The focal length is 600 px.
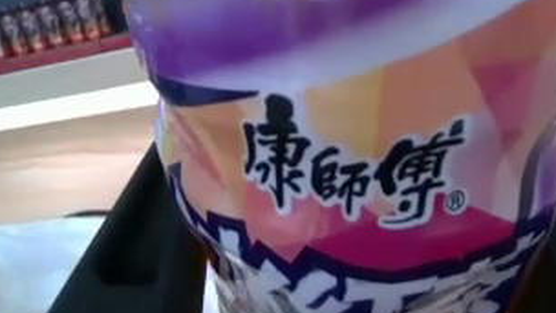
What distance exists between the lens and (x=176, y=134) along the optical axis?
2.97 inches

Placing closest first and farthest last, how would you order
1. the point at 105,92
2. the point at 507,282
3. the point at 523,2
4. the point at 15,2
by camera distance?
the point at 523,2
the point at 507,282
the point at 105,92
the point at 15,2

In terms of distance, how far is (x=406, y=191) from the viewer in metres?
0.07

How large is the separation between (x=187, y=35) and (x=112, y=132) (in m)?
0.56

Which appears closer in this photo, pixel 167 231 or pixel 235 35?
pixel 235 35

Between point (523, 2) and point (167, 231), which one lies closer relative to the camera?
point (523, 2)

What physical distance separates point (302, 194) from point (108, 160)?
0.58 meters

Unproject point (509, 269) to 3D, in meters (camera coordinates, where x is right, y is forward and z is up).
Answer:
(0.031, 0.079, -0.015)

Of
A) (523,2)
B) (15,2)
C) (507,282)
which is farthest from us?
(15,2)

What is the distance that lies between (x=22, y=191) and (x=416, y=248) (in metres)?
0.67

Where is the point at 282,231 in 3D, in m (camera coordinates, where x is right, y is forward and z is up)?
(0.001, 0.072, -0.009)

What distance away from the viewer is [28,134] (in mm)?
630

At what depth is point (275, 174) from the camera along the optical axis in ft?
0.22

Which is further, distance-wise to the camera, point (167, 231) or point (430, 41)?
point (167, 231)

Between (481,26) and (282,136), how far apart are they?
0.91 inches

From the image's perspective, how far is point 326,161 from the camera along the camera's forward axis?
0.07 metres

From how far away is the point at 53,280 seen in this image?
0.45m

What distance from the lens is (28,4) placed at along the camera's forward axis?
6.708 feet

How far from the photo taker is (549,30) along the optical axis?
5.8cm

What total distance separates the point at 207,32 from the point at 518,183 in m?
0.04

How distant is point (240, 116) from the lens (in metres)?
0.07

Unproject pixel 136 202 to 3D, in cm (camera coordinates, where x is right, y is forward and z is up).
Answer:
(-2.2, 9.5, -0.7)
